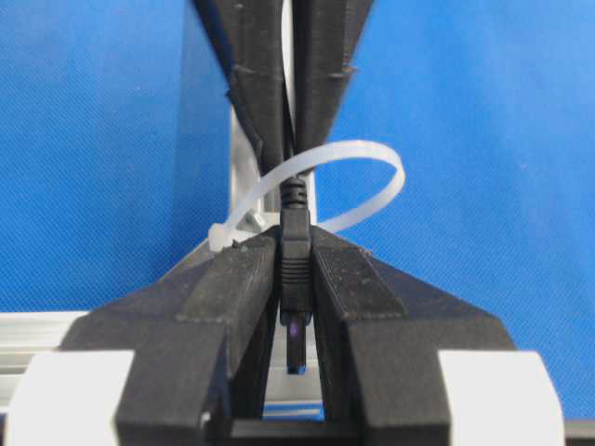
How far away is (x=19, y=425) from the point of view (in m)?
0.061

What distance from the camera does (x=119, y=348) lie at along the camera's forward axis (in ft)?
0.230

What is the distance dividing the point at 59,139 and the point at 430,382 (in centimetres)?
20.7

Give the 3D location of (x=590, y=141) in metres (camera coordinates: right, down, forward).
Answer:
(0.131, -0.033, 0.253)

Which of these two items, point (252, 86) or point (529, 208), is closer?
point (252, 86)

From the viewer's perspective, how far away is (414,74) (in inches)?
10.40

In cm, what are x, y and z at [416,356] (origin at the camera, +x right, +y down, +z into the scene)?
(1.5, 1.6, 6.8)

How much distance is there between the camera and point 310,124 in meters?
0.147

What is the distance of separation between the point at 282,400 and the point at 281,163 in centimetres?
6.8

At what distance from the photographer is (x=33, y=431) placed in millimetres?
60

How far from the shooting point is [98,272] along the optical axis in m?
0.210

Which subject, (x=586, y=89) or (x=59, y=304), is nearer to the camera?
(x=59, y=304)

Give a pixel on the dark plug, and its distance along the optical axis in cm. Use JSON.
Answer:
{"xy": [295, 279], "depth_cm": 13.5}

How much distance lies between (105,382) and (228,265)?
47mm

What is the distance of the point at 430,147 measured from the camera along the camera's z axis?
246 millimetres

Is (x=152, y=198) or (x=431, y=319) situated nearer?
(x=431, y=319)

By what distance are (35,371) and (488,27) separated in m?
0.271

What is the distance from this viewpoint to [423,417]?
0.061m
